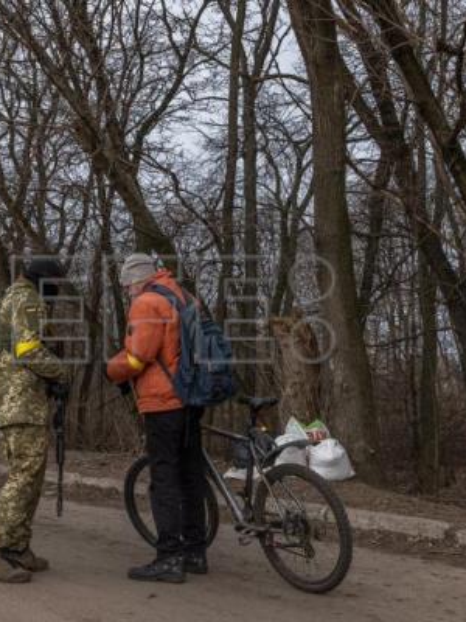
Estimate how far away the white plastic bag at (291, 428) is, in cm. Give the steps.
Endpoints: (279, 436), (307, 436)
Physical span ≈ 26.4 cm
Apparent span = 307 − 279 = 28 px
Focal length ≈ 940 px
Distance = focal length × physical span / apparent span = 940 × 26.4 / 28 = 886.3 cm
